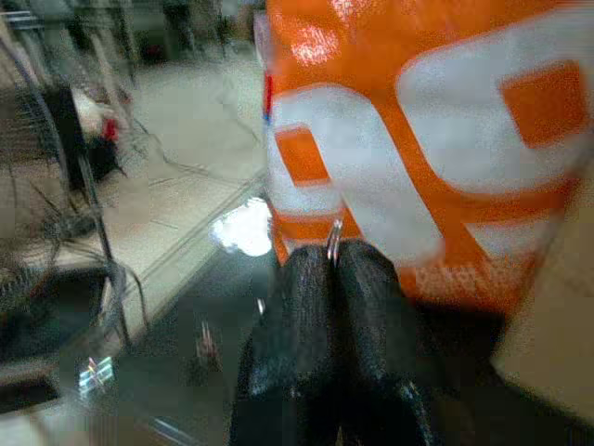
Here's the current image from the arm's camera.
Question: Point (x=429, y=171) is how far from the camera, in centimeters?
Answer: Estimated at 25.9 centimeters.

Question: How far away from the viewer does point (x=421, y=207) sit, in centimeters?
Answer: Somewhere near 27.5 centimeters.

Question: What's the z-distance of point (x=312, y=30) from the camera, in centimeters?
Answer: 26.2 centimeters from the camera.

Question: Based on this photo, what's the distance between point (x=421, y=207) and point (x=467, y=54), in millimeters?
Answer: Looks like 105 millimeters.

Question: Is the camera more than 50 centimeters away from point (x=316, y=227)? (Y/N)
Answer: N

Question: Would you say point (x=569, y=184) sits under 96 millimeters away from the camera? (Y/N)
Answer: N

